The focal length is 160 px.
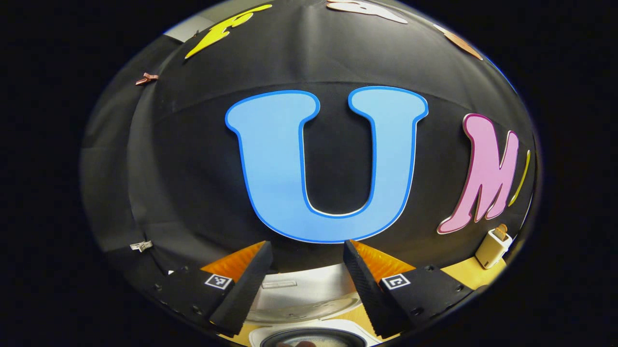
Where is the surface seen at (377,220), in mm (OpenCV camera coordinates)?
(127, 91, 253)

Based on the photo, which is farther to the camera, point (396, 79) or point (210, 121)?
point (210, 121)

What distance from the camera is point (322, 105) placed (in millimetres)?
214

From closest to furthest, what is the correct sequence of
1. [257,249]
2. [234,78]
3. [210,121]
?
1. [257,249]
2. [234,78]
3. [210,121]

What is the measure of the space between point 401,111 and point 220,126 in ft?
1.069

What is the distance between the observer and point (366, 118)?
0.208m

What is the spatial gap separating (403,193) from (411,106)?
0.557 feet

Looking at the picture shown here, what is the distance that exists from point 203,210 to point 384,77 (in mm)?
517

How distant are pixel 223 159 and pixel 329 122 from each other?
0.699ft

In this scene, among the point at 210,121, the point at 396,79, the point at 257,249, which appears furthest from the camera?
the point at 210,121

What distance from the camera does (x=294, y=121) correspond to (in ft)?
0.737

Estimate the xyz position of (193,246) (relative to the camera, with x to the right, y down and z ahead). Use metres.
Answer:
(-0.413, 0.284, 0.386)

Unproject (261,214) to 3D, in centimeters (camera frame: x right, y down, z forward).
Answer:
(-9.2, 8.2, 28.5)

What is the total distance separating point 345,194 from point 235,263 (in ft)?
0.666

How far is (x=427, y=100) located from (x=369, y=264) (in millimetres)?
287

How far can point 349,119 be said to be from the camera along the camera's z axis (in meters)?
0.214

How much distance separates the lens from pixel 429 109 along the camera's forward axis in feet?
0.587

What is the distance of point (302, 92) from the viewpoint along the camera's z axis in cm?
20.9

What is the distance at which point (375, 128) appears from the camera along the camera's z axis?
20.8 cm

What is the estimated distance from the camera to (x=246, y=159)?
0.258m

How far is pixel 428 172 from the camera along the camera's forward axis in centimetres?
21.4

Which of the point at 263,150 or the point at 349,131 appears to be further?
the point at 263,150
